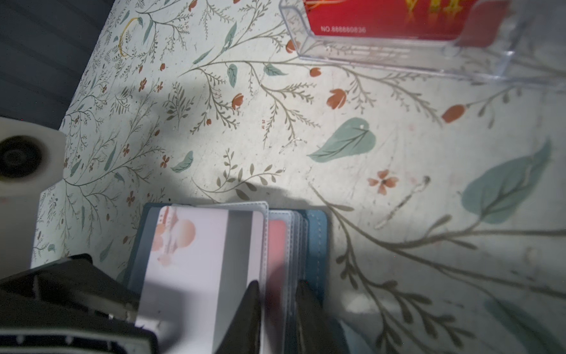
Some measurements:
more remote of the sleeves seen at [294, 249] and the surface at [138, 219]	surface at [138, 219]
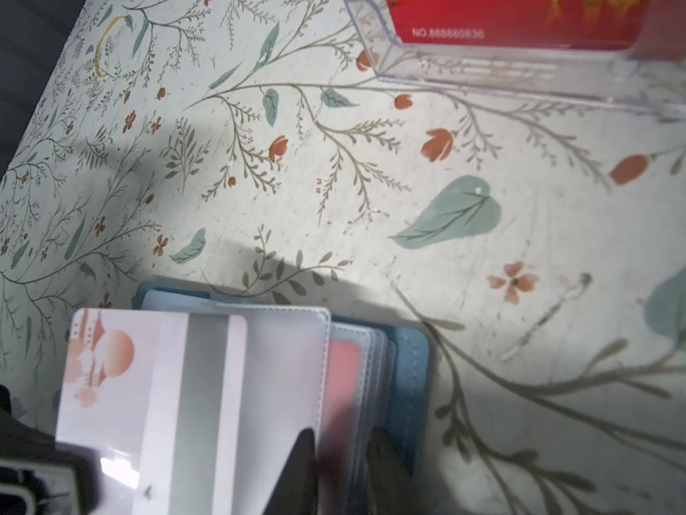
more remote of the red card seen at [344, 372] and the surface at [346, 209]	surface at [346, 209]
